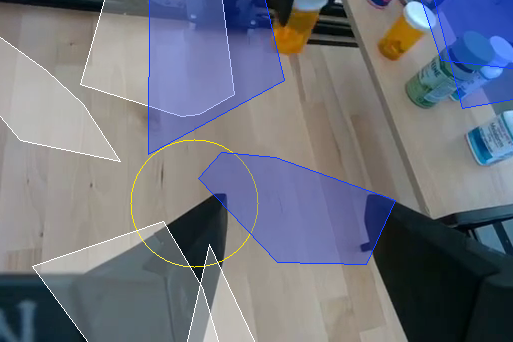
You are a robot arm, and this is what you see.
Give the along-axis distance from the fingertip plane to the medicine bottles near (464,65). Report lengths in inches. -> 11.6 inches.
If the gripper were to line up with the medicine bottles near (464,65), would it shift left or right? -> Right.
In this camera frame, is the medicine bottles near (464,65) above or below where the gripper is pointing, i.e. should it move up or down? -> Up.
